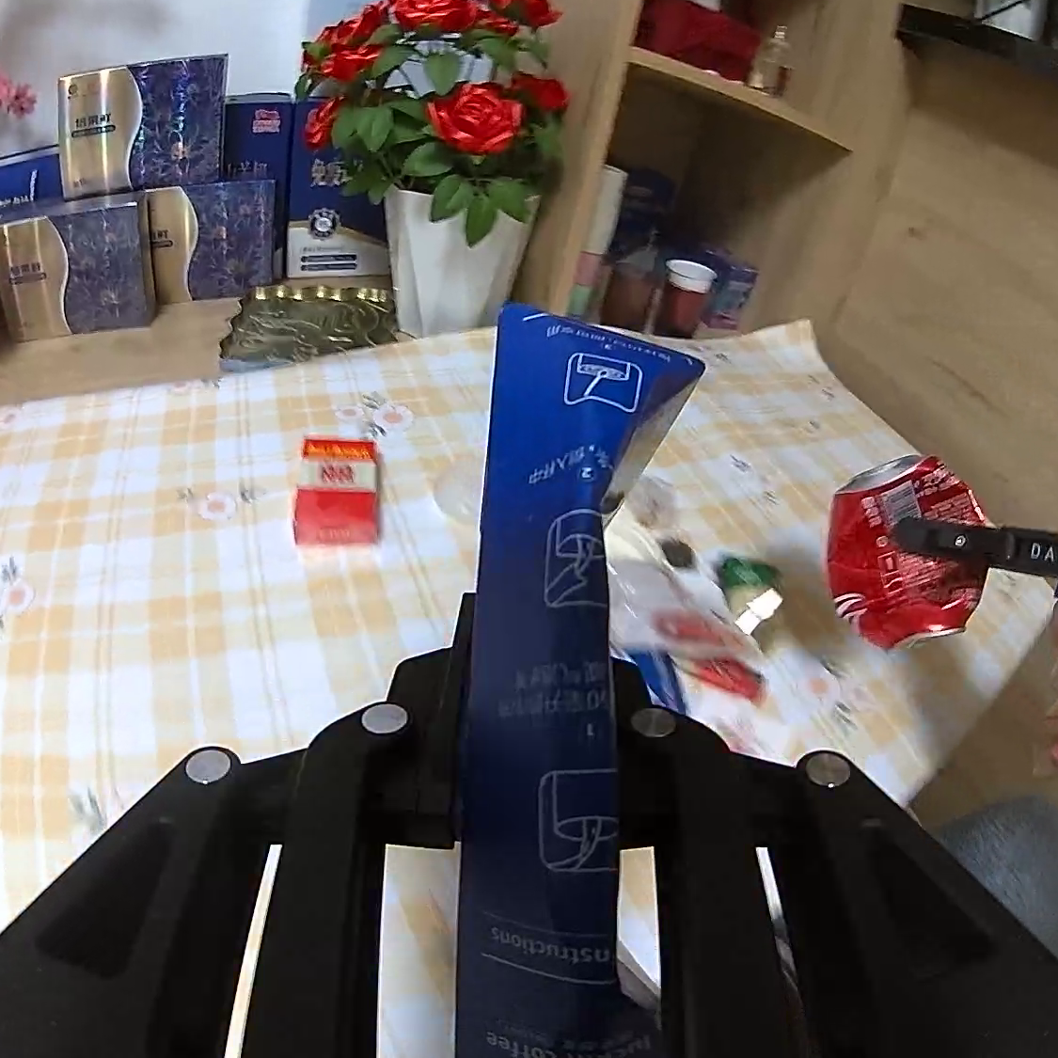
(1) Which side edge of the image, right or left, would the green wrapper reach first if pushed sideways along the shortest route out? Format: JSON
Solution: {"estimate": "right"}
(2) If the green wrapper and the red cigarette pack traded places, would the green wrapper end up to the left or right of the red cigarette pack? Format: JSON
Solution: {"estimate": "left"}
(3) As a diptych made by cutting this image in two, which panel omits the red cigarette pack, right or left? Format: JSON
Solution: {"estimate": "right"}
